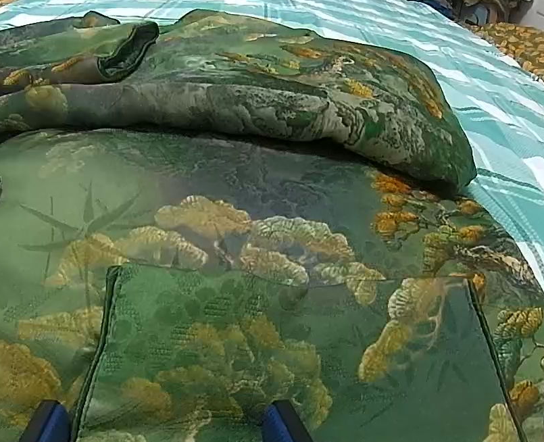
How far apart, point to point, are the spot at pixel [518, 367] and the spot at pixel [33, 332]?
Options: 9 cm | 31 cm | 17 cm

17 cm

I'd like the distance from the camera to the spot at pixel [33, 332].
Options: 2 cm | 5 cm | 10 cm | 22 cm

10 cm

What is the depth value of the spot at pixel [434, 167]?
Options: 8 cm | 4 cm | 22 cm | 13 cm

22 cm

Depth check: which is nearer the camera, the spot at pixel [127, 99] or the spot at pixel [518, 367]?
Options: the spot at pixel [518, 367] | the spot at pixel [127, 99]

the spot at pixel [518, 367]

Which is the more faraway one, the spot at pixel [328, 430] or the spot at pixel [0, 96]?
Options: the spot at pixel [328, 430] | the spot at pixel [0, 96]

the spot at pixel [0, 96]

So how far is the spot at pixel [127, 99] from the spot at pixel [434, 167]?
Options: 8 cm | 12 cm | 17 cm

17 cm

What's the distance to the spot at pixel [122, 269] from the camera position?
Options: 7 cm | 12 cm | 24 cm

12 cm

